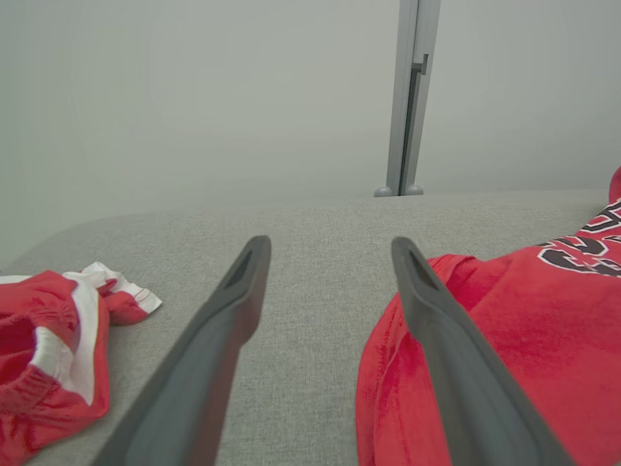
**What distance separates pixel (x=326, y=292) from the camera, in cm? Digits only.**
25.4

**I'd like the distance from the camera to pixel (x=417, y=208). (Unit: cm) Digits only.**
36.5

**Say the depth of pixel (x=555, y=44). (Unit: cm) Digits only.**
50.9

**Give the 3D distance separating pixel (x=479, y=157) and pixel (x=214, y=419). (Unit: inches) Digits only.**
28.2

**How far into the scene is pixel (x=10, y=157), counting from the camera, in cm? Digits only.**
64.8

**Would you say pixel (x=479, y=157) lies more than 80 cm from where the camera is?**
no

